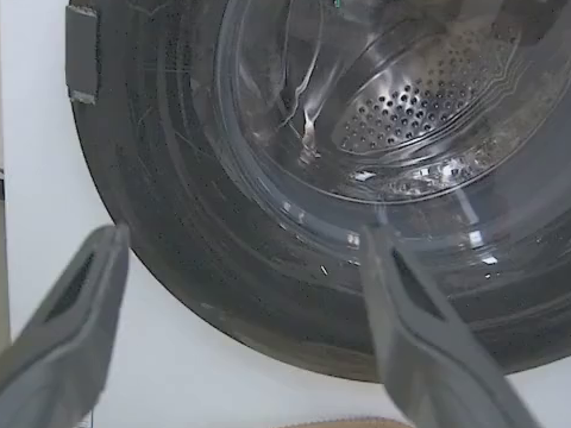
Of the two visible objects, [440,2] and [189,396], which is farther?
[189,396]

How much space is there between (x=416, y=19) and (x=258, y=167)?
16.9 cm

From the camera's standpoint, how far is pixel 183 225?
44.5 centimetres

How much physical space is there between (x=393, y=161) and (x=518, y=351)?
18.7cm

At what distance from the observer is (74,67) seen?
1.231 feet

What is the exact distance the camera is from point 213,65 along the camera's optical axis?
424 millimetres

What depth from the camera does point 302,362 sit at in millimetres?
507

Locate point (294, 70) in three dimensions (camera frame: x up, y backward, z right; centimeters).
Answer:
(11.3, -45.9, 0.6)

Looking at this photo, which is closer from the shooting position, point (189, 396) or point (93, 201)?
point (93, 201)

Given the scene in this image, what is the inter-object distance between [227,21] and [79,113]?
0.12 metres

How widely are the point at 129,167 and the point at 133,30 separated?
98 mm

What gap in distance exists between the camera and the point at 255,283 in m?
0.47

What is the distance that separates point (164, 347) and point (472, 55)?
1.214ft

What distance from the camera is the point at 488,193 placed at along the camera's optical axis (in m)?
0.51

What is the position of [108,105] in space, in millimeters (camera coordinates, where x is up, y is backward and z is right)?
(74, -391, -121)

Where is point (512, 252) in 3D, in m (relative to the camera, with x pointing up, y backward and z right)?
(-0.032, -0.484, 0.185)

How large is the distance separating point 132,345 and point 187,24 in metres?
0.30

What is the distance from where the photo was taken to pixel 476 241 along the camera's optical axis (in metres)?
0.50

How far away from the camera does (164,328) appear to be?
53.0 centimetres

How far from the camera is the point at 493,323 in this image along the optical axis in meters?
0.48
